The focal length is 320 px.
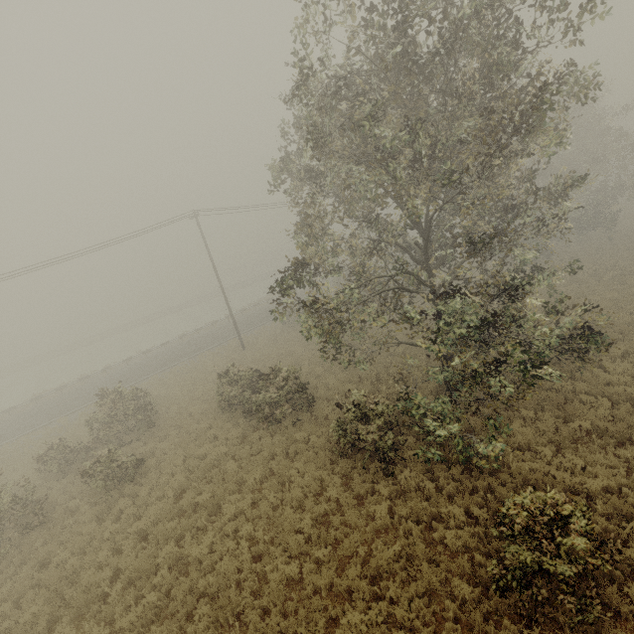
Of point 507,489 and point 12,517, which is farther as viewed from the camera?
point 12,517

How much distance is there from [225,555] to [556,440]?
11.4 metres

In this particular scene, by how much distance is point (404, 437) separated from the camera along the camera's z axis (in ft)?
40.0

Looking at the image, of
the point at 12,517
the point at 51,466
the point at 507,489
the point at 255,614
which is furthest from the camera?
the point at 51,466

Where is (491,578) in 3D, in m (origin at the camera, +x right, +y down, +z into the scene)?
(3.99, 6.01, 7.28)

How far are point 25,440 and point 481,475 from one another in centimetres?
2799

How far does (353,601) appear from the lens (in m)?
7.98

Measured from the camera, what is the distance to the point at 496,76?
7.35 m

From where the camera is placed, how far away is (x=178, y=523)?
12.0 m

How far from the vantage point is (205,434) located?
53.2ft

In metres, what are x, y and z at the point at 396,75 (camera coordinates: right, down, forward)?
(1.98, -6.00, 7.91)

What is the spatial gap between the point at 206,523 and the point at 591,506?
38.8 ft

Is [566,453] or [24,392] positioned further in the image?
[24,392]

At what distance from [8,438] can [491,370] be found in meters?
32.7

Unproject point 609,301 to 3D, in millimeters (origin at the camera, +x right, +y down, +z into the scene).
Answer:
(16797, -861, 18279)

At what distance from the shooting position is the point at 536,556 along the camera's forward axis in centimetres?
647

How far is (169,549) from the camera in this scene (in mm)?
10276

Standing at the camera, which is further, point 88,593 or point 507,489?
point 88,593

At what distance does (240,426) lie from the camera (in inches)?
639

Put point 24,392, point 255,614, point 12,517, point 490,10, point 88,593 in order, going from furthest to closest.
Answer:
1. point 24,392
2. point 12,517
3. point 88,593
4. point 255,614
5. point 490,10

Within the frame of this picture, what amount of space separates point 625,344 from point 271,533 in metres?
16.2
